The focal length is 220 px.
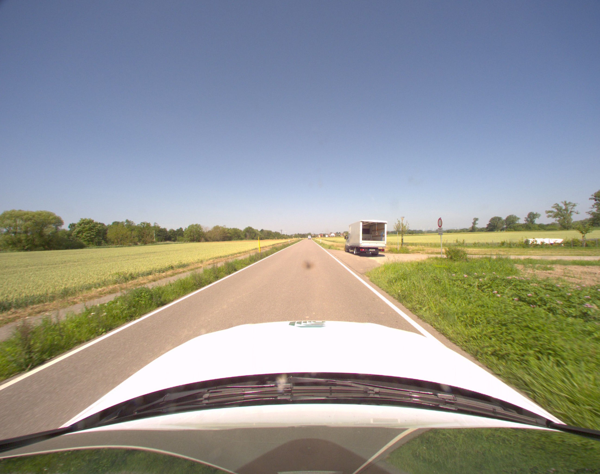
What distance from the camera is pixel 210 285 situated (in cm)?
798

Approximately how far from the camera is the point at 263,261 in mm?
15280

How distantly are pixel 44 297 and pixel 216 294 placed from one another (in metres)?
6.74

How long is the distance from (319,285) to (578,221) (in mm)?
37759

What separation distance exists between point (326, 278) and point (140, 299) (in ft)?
17.9

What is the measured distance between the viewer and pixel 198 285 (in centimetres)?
770

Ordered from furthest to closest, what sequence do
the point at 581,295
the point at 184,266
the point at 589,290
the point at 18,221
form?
the point at 18,221 → the point at 184,266 → the point at 589,290 → the point at 581,295

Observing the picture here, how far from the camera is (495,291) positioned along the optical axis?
18.9ft

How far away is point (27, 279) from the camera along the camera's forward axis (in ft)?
38.5

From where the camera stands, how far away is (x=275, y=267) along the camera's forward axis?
11.7m

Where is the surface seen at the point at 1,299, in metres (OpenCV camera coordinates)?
(-9.16, 1.90, 6.79)

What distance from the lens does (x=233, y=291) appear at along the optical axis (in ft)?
21.7

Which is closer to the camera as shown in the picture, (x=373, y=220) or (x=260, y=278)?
(x=260, y=278)

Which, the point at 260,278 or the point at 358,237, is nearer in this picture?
the point at 260,278

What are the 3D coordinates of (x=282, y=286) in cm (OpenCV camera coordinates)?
(-66, 155, 687)

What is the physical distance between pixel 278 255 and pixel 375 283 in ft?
42.9

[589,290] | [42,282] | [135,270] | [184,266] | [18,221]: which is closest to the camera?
[589,290]

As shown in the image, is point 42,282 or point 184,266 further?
point 184,266

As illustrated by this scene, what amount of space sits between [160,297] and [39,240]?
370 ft

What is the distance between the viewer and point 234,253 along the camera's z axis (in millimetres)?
28174

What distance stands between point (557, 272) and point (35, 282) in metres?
23.1

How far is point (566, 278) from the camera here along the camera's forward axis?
344 inches

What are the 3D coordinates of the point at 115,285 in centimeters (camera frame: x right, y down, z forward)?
(-822, 212, 977)
